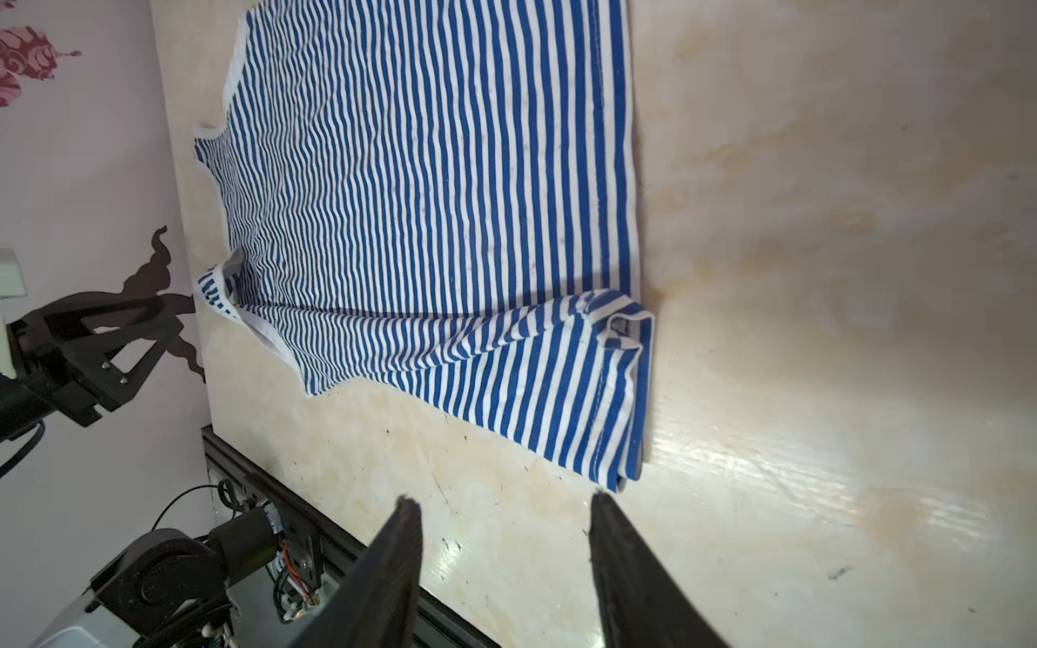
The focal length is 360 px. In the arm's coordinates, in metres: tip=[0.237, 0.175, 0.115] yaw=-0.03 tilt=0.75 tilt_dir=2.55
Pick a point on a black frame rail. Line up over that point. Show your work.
Black frame rail: pixel (437, 622)
Where the gripper would land: (629, 406)
Offset right in the picture ≈ -0.149 m
Offset up in the picture ≈ -0.200 m
Picture right, in the arm's axes = (cos(yaw), sin(yaw)) = (cos(-0.03), sin(-0.03)) = (1.000, -0.030)
Picture up, in the arm's axes = (-sin(yaw), cos(yaw)) = (0.030, 1.000)
Move = offset right × picture right + offset up × picture up = -0.149 × (1.000, -0.030) + (-0.200) × (0.030, 1.000) = (-0.155, -0.196) m
Target = tip + move = (0.237, 0.175) + (-0.155, -0.196) = (0.082, -0.021) m
Distance to move = √((-0.155)² + (-0.196)²) = 0.250 m
Lined up to begin with (within 0.02 m)? 0.250 ≥ 0.02, so no
